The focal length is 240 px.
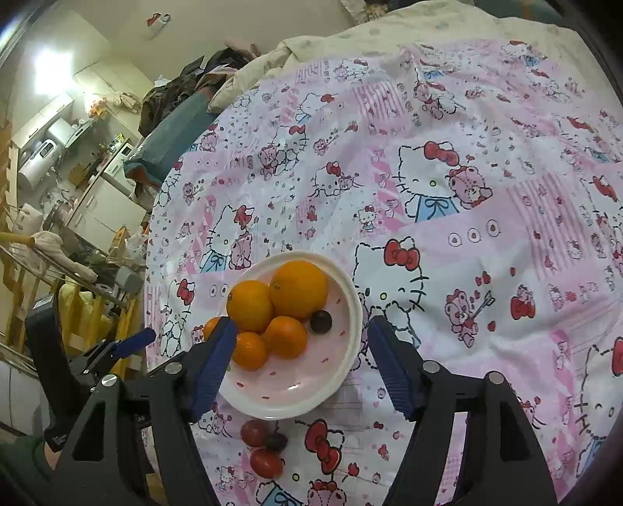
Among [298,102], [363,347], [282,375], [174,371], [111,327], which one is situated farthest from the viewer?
[111,327]

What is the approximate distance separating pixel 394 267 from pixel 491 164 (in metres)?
0.173

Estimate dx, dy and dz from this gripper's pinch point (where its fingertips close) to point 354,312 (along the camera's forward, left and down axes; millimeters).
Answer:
(94, -49, 15)

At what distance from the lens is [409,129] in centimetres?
30.2

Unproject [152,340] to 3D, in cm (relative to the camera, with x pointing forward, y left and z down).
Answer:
(22.8, 17.2, 9.4)

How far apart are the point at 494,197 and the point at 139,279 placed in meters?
2.094

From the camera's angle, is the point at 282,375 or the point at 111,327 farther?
the point at 111,327

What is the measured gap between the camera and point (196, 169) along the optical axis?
490 millimetres

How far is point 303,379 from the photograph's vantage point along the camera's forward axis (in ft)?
0.741

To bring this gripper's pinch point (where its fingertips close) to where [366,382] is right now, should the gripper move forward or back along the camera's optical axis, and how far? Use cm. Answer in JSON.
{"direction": "forward", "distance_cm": 6.1}

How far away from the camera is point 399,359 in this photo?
0.264 feet

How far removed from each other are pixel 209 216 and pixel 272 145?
182 millimetres

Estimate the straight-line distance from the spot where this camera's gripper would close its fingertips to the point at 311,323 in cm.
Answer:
11.5

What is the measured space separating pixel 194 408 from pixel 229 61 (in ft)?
4.329

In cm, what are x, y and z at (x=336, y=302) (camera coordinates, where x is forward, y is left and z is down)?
(25.1, -3.7, 4.6)

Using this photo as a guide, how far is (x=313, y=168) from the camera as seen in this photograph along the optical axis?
350mm

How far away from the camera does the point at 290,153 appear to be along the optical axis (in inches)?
16.32

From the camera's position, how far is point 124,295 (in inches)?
62.76

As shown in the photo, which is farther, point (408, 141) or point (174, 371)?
point (408, 141)

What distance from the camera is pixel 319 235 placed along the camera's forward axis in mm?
307

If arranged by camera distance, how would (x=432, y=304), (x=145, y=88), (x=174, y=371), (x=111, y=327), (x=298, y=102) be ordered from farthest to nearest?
1. (x=145, y=88)
2. (x=111, y=327)
3. (x=298, y=102)
4. (x=432, y=304)
5. (x=174, y=371)

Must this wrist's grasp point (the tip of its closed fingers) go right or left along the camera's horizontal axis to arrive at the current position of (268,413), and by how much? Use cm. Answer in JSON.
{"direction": "left", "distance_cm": 3.3}

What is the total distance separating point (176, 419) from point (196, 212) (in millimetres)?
449

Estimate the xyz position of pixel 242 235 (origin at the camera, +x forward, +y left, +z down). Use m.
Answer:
(0.368, 0.093, -0.038)

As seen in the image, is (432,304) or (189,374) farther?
(432,304)

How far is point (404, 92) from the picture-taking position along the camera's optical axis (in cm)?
31.3

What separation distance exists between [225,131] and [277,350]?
53.1cm
